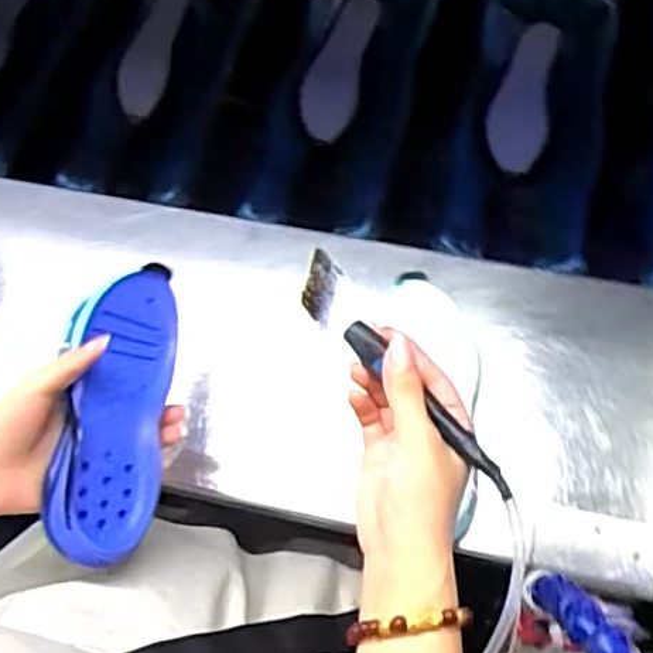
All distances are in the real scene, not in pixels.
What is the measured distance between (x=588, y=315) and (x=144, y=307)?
35.0 centimetres

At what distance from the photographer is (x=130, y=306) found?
21.87 inches

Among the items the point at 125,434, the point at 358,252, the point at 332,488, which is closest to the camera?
the point at 125,434

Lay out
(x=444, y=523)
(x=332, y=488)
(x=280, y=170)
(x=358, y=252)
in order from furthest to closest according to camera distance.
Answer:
(x=280, y=170)
(x=358, y=252)
(x=332, y=488)
(x=444, y=523)

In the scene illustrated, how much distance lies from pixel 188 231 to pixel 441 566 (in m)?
0.415

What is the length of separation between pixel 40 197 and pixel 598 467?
53.9 cm

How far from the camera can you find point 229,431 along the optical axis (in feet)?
2.055

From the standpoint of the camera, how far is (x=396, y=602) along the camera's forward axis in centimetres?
39.2

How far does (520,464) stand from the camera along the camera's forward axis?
0.590 metres

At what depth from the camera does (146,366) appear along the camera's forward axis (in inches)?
22.04

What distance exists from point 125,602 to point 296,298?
0.277 meters

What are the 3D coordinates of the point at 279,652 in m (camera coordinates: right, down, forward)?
(-0.030, 0.206, 0.509)

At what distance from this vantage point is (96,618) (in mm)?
485

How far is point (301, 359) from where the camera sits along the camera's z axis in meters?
0.649

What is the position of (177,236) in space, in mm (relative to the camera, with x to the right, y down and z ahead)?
(-133, -80, 705)

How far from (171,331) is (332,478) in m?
0.166

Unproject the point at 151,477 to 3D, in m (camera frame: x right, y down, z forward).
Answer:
(-0.117, 0.101, 0.537)

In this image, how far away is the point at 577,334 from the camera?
63.1cm

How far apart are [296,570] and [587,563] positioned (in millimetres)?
223

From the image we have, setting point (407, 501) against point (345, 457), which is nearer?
point (407, 501)

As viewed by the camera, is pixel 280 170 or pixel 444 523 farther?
pixel 280 170

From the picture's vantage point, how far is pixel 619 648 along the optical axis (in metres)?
0.423
